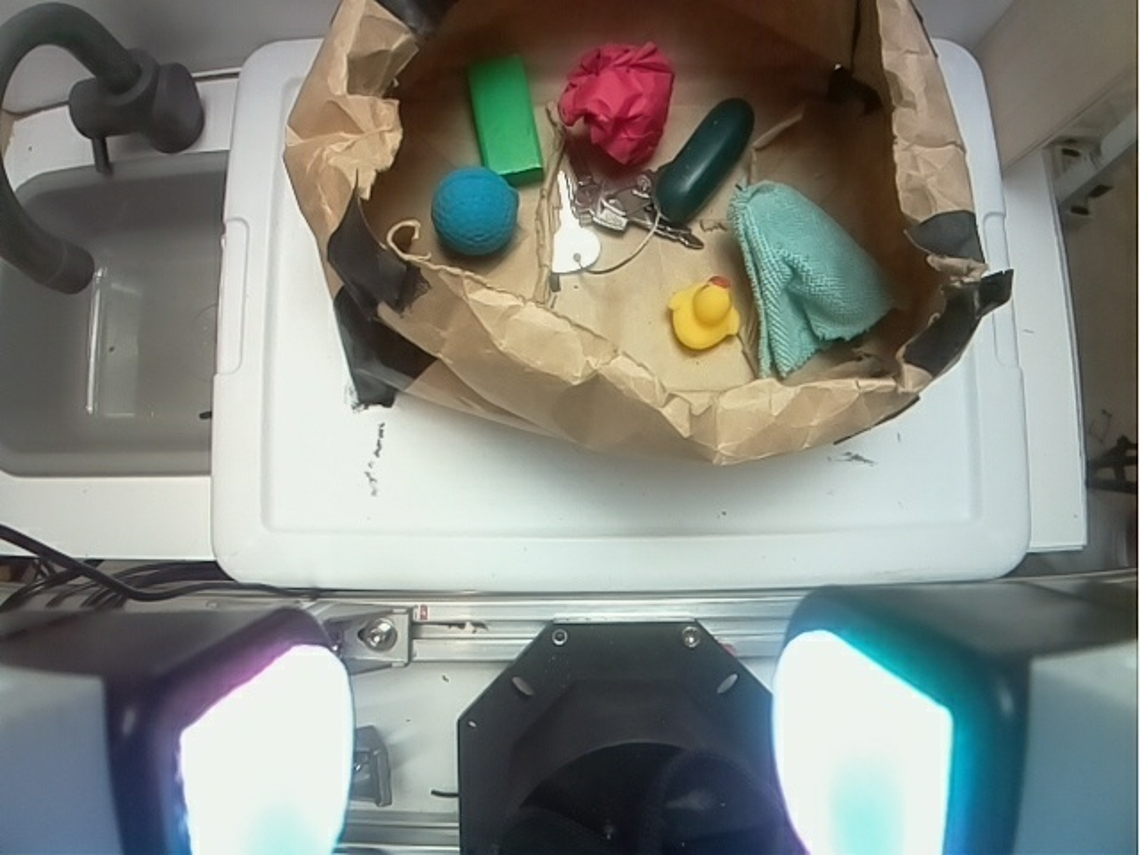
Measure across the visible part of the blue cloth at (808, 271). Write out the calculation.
True size: about 6.0 cm
Edges: (751, 283), (872, 258)
Size in pixels = sqrt((872 - 751)^2 + (283 - 258)^2) = 124 px
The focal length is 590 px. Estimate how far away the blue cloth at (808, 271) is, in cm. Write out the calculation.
Depth = focal length * true size / size in pixels = 590 * 6.0 / 124 = 28.5 cm
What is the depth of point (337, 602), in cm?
28.7
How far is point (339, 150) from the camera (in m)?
0.20
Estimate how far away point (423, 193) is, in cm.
30.7
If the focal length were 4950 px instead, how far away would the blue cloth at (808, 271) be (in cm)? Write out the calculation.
Depth = focal length * true size / size in pixels = 4950 * 6.0 / 124 = 239.5 cm
